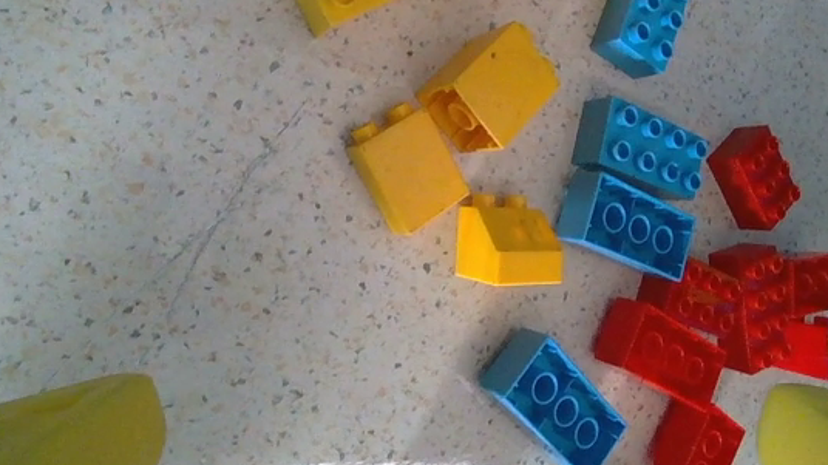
Input: Would taping a card over the right half of the image leave the blue brick at [559, 403] mostly uncovered?
Output: no
Input: If the image is covered over from the bottom upward, is the blue brick at [559, 403] hidden before the yellow bricks at [488, 88]?
Output: yes
Input: If only the gripper can be moved, which way, left or right, should it go in the camera image to line up with the blue brick at [559, 403]?
Output: right
